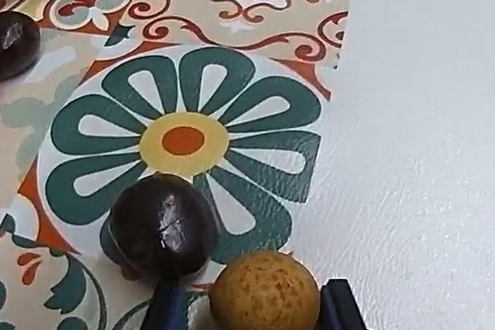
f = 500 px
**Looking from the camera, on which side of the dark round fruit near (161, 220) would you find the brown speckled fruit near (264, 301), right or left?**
right

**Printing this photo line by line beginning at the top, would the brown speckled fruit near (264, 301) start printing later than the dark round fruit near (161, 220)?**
yes

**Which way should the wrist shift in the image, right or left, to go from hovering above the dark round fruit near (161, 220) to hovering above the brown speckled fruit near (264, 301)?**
right

